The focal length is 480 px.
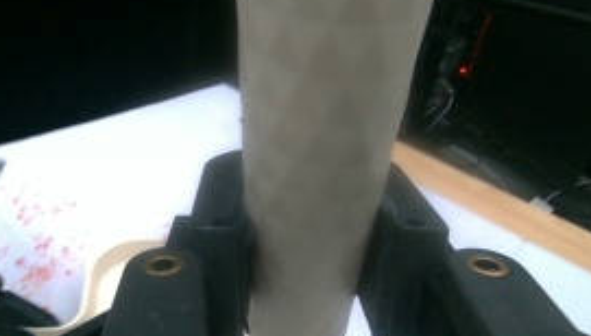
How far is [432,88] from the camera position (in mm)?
1854

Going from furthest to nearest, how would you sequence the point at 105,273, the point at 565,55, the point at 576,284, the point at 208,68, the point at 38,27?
1. the point at 565,55
2. the point at 208,68
3. the point at 38,27
4. the point at 576,284
5. the point at 105,273

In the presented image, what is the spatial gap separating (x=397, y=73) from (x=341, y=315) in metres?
0.05

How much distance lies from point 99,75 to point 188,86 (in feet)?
0.98

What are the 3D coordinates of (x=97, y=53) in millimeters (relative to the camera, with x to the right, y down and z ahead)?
(-482, -278, 1118)

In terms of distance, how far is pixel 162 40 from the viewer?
1256 mm

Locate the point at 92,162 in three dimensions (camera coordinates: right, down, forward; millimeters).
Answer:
(-189, -5, 429)

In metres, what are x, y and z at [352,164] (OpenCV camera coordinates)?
(0.008, 0.000, 0.071)

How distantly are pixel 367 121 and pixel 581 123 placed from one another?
1779mm

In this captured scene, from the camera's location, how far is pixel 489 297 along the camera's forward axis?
65 millimetres

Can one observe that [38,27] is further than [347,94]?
Yes

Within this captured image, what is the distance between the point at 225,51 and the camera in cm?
144.6

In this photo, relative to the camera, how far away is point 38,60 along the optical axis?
1.01 metres

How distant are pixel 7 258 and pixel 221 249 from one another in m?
0.31

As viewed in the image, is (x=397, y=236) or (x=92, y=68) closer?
(x=397, y=236)

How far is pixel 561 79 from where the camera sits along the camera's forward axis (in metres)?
1.63

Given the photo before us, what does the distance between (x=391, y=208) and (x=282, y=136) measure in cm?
2.6

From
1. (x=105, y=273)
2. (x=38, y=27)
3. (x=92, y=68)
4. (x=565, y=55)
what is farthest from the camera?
(x=565, y=55)

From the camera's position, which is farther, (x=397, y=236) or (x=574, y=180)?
(x=574, y=180)

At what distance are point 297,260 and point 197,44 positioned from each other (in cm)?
136.0

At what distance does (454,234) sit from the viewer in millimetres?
412

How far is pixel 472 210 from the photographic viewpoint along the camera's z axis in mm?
478

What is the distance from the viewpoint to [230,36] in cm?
143.4
